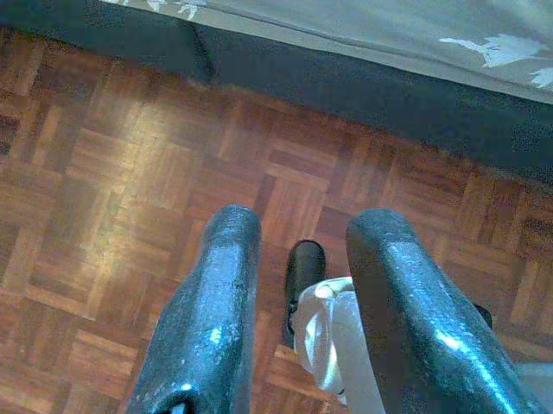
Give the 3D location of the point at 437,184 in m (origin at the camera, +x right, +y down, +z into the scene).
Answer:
(0.305, -0.045, 0.676)

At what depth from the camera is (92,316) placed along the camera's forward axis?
2.235 ft

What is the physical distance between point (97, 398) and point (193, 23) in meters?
0.707

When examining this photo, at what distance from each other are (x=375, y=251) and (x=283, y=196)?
0.606m

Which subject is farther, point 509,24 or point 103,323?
point 103,323

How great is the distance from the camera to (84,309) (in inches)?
26.86

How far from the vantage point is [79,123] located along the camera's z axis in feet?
2.304

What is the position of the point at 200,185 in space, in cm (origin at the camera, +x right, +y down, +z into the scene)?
(-16.0, -4.2, 68.4)

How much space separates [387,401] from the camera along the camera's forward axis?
0.075 m

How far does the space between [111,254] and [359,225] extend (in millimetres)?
700

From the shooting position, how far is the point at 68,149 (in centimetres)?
70.1

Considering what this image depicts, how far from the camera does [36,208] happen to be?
0.695m

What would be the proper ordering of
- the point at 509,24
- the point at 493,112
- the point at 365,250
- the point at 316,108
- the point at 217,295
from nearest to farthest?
the point at 217,295, the point at 365,250, the point at 509,24, the point at 493,112, the point at 316,108

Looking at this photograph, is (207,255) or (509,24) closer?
(207,255)

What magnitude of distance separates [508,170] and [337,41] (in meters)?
0.456

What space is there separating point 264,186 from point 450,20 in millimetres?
423

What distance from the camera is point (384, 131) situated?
26.95 inches

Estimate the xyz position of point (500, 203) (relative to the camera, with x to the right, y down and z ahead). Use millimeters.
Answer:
(427, -8, 672)

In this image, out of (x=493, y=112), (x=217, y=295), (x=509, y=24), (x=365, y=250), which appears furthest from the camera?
(x=493, y=112)

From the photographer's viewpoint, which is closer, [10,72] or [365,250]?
[365,250]

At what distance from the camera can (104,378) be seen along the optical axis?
0.675 metres

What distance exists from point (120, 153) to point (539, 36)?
680 mm

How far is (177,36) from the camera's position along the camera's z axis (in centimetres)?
50.9
